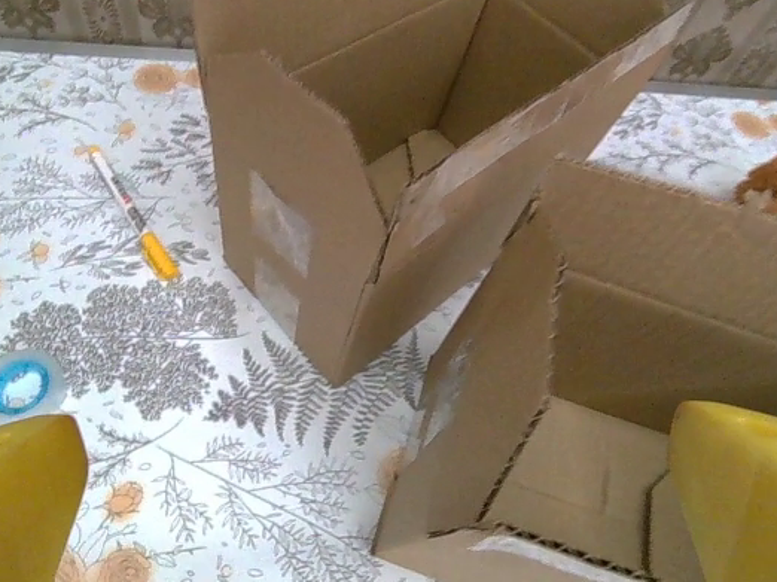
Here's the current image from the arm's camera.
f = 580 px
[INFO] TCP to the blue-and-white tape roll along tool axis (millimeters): 222
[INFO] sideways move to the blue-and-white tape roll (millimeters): 223 to the left
